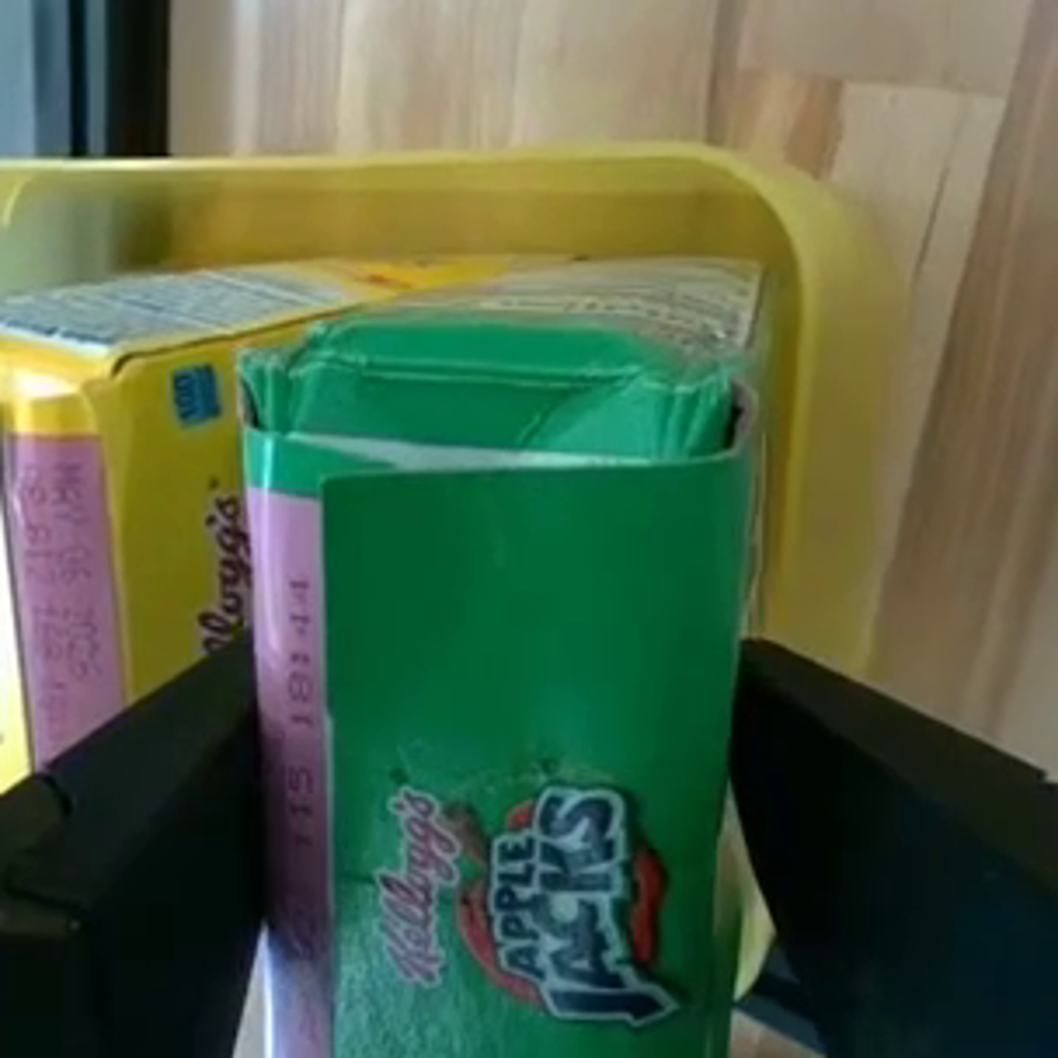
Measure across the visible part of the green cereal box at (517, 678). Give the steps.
Actual size ≈ 3.3 cm
Opposite edges: (261, 681), (734, 677)
Size in pixels = √((734 - 261)² + (681 - 677)²) = 473 px
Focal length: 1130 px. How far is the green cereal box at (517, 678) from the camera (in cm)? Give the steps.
Depth = focal length · actual size / size in pixels = 1130 · 3.3 / 473 = 7.9 cm
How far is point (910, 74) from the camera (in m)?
0.180
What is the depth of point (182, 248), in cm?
24.4
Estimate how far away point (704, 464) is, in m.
0.073
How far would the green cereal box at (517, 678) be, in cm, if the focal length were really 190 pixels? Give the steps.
Depth = focal length · actual size / size in pixels = 190 · 3.3 / 473 = 1.3 cm
